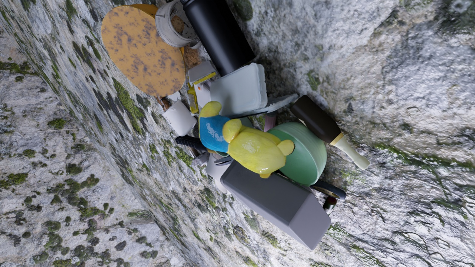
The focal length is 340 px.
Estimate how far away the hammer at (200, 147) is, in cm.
102.2
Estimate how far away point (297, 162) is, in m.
0.702
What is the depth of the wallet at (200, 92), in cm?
95.9
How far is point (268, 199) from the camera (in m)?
0.784
